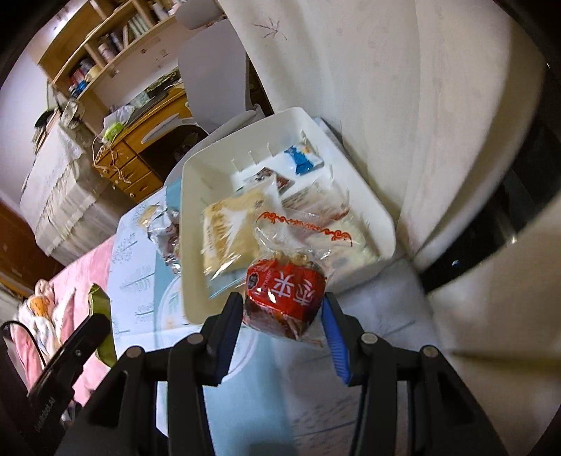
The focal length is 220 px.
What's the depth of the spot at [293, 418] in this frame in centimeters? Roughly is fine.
Approx. 21 cm.

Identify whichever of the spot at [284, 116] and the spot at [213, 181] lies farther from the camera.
The spot at [213, 181].

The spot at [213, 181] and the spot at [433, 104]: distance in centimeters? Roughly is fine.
Approx. 42 cm.

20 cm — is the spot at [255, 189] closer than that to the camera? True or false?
False.

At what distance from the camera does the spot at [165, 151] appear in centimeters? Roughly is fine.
Approx. 135 cm.

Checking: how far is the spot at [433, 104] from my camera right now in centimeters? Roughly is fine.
Approx. 8 cm.

